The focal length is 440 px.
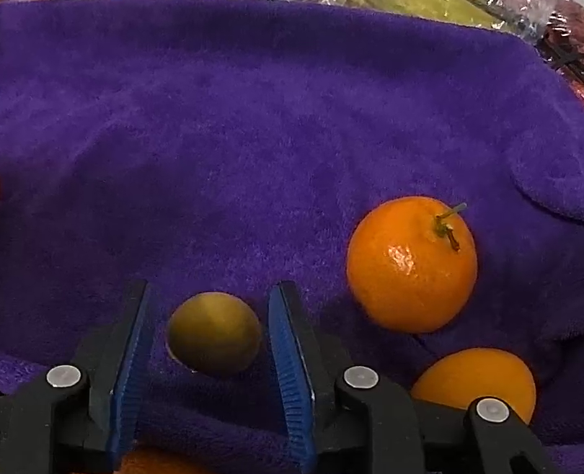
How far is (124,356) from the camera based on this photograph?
79mm

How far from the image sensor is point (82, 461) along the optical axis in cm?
6.1

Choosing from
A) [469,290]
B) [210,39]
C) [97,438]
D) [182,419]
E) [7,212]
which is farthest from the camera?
[210,39]

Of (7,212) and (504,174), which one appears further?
(504,174)

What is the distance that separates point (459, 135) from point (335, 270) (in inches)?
3.92

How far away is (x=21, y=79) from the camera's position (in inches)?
8.46

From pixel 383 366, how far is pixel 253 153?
105mm

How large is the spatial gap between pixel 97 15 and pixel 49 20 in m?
0.034

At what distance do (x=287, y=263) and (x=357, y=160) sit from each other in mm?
59

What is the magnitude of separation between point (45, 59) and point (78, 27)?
0.028 meters

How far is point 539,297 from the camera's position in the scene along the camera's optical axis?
0.145 meters

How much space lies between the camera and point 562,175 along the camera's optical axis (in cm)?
15.3

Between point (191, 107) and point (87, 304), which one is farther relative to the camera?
point (191, 107)

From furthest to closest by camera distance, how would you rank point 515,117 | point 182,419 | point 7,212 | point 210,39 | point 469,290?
point 210,39 → point 515,117 → point 7,212 → point 469,290 → point 182,419

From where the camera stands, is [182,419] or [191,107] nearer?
[182,419]

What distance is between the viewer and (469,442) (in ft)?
0.221

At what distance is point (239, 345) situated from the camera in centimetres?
12.6

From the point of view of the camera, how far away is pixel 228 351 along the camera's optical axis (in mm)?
125

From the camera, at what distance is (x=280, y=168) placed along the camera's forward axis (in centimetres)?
18.7

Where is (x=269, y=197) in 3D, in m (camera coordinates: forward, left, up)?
(0.178, 0.009, 0.016)

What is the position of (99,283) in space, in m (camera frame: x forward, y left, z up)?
(0.152, 0.070, -0.018)

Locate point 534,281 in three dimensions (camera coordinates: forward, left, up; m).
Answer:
(0.152, -0.093, -0.019)

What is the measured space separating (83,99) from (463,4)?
0.229 metres
